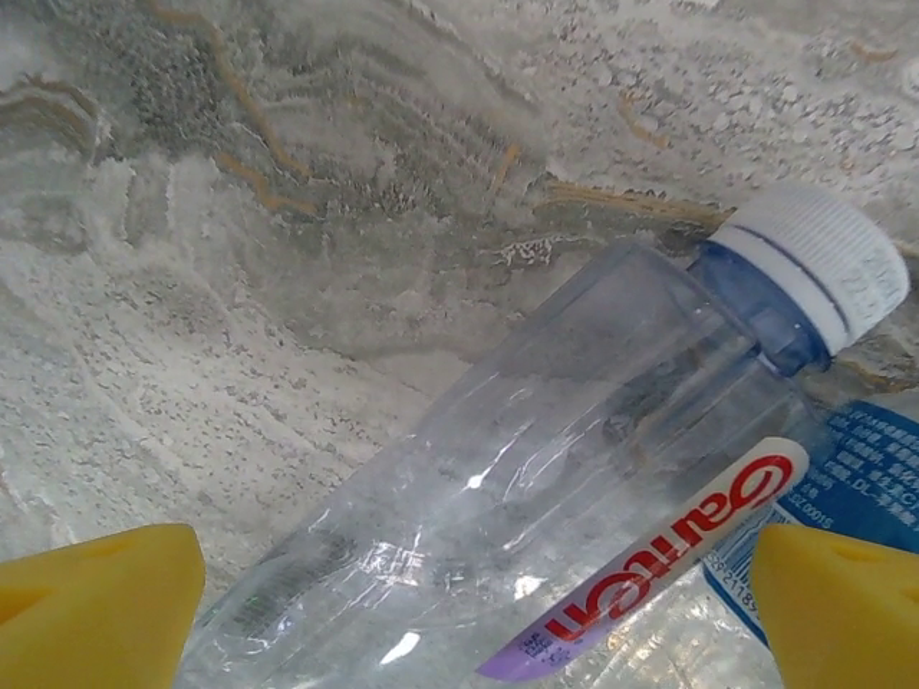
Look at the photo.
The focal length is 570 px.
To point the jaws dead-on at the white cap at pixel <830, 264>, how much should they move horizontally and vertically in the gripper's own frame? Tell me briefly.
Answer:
You'd move 2.3 in to the right and 1.7 in up.
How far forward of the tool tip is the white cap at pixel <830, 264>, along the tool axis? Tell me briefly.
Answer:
Looks like 0.8 in.
